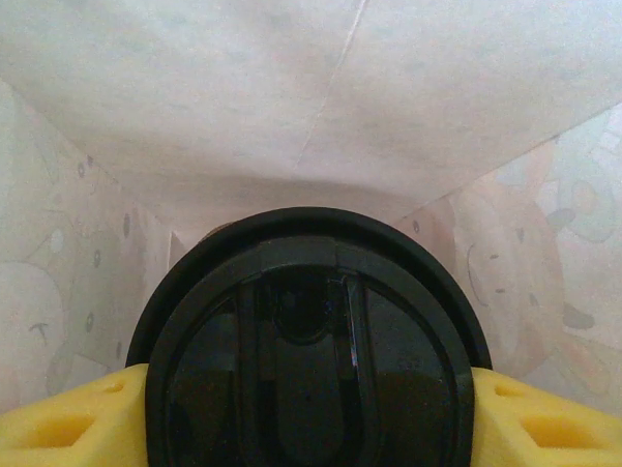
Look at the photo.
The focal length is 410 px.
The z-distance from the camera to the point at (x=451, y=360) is 8.2 cm.
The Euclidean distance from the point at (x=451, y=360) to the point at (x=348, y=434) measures 2.5 cm.
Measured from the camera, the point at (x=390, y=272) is 8.5 cm away.
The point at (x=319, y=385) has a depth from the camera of 8.1 cm.
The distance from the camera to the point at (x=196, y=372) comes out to 7.9 cm.
